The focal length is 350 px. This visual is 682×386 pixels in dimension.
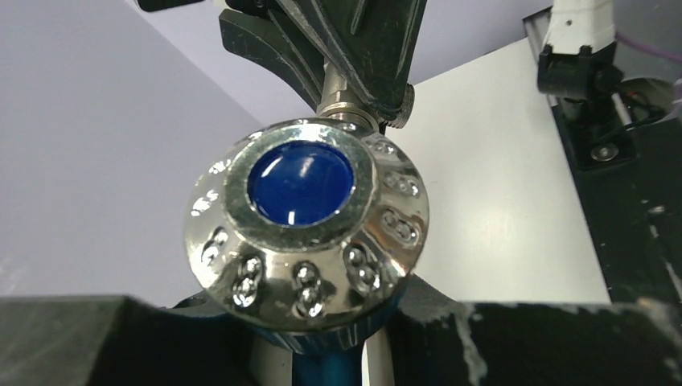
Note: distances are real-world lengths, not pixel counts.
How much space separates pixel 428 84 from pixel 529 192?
0.377 metres

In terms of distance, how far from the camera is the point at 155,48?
81.2 centimetres

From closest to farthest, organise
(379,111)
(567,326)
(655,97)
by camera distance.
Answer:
(567,326), (379,111), (655,97)

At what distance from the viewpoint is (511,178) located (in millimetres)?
565

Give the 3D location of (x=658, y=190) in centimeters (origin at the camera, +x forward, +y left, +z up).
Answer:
(43.7, -39.6, 0.9)

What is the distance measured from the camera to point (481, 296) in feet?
1.625

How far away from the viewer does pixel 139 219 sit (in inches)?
27.16

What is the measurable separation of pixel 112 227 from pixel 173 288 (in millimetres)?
169

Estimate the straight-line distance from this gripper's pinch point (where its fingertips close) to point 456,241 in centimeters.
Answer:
45.5

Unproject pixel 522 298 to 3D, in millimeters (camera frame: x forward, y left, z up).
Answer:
(465, -237, -137)

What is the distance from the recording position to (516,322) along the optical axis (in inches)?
1.27

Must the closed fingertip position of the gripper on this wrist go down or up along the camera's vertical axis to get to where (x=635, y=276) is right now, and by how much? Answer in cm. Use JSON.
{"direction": "down", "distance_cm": 7.6}

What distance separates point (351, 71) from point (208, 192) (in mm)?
73

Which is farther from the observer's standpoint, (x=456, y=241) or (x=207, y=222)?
(x=456, y=241)

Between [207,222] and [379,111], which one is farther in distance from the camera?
[379,111]

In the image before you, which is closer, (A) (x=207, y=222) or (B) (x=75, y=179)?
(A) (x=207, y=222)

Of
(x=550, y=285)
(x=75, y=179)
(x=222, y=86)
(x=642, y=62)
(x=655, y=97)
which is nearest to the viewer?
(x=550, y=285)

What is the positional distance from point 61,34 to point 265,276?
847 millimetres

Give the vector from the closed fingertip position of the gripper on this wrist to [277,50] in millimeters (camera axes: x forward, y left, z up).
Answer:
(22, 29, 89)

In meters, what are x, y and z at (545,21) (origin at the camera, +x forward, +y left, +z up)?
(0.688, -0.399, 0.350)

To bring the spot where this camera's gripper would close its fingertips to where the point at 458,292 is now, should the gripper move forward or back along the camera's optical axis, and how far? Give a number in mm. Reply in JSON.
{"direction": "forward", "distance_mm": 367}

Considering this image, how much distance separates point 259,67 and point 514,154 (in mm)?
651

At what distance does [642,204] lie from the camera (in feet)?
1.435

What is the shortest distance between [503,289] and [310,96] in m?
0.436

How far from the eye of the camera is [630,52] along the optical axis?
1.821 feet

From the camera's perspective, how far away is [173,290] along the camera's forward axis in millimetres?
714

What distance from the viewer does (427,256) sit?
57.4cm
